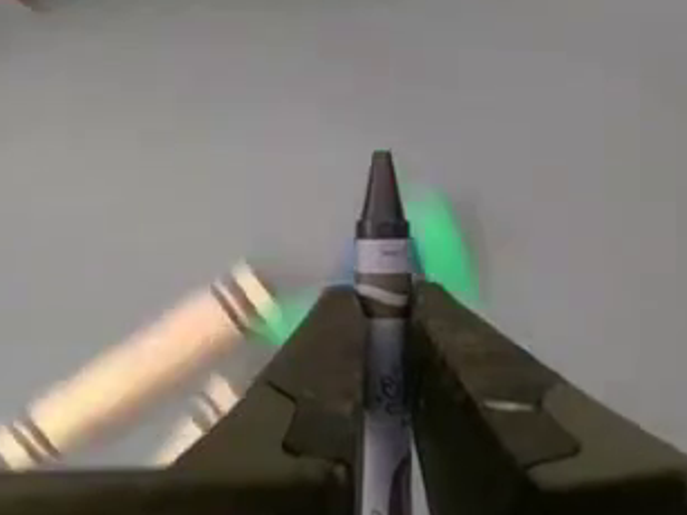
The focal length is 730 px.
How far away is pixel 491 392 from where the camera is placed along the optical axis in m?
0.074

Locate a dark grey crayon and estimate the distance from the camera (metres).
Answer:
(381,233), 0.104 metres

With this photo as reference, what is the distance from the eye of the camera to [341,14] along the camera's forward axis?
19.2cm

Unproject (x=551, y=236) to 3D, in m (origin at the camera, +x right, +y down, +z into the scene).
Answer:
(0.047, -0.005, 0.166)

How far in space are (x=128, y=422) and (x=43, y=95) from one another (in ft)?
0.325

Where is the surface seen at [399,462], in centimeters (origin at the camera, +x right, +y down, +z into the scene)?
(0.7, 2.7, 9.9)

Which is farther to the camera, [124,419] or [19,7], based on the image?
[19,7]

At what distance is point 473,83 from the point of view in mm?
179

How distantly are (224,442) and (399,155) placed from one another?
0.124 metres

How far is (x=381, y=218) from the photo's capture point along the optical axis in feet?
0.345

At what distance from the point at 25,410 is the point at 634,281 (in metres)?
0.149

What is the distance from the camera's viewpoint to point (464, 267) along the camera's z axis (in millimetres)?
168

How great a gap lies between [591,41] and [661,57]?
0.052 feet

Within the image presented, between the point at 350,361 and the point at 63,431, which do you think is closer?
the point at 350,361

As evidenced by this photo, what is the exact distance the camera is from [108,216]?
19.3 centimetres

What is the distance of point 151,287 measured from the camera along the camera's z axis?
185 mm

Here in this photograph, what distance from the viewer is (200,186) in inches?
7.44

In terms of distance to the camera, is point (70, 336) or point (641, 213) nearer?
point (641, 213)
